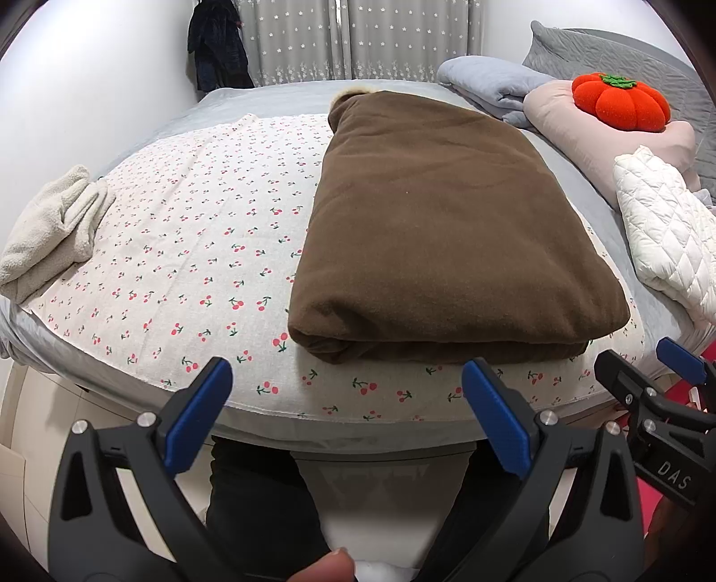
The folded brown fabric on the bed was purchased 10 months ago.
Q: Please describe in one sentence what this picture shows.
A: A gripper with blue-padded fingers is held before a bed on which a large piece of folded brown fabric lies on a cherry-patterned cover, with cushions and other folded textiles around it.
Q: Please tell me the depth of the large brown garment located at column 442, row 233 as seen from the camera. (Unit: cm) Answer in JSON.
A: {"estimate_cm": 17.2}
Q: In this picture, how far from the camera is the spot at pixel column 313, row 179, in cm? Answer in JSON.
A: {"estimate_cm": 38.2}
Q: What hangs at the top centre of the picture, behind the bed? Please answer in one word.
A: Curtains
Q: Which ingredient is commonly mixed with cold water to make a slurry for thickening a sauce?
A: Cornstarch
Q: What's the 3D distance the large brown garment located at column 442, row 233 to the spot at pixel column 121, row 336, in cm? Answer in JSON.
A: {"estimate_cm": 31.9}
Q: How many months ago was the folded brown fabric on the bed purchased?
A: It was purchased 10 months ago.
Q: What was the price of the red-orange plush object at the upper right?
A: The photo cannot show that.
